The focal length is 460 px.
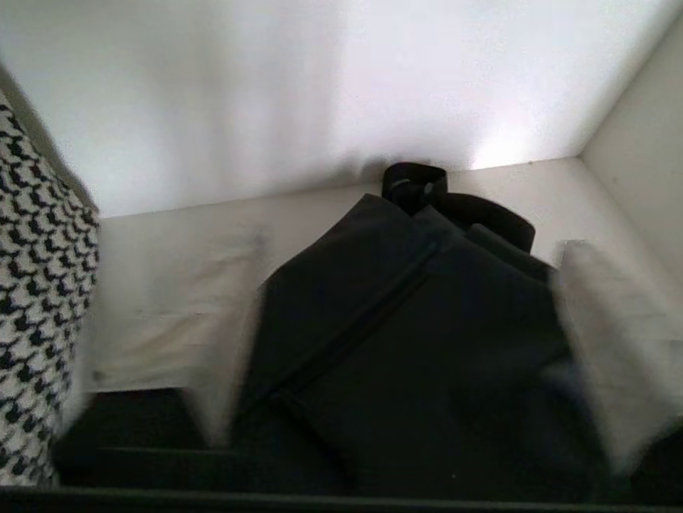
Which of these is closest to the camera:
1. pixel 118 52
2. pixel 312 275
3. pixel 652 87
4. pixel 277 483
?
pixel 277 483

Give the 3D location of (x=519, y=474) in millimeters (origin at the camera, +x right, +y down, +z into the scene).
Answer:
(119, 147, 300)

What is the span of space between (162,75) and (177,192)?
13.1 centimetres

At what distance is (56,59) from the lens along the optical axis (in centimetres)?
34.5

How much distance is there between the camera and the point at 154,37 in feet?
1.161

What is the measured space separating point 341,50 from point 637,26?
365 mm

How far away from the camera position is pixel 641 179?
23.15 inches

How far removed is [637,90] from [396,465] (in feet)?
1.868

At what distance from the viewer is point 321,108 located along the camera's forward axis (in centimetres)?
44.3

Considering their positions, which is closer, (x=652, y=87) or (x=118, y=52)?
(x=118, y=52)

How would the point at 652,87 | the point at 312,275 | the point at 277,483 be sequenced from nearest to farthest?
the point at 277,483
the point at 312,275
the point at 652,87

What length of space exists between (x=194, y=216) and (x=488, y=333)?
321 millimetres

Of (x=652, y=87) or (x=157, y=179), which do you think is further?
(x=652, y=87)

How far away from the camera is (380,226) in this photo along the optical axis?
1.568 feet

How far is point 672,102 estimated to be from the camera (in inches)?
20.86

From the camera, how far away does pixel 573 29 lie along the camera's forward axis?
1.590 ft

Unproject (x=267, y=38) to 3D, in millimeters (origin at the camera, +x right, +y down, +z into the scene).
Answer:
(-60, -176, 376)

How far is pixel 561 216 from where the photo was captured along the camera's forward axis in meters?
0.612

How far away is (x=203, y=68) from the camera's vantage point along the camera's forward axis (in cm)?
37.9

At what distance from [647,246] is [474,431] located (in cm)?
43.7

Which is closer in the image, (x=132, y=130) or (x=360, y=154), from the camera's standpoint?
(x=132, y=130)

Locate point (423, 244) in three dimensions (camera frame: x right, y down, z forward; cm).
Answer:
(8.1, -1.2, 45.6)

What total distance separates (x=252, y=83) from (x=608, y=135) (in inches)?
20.08
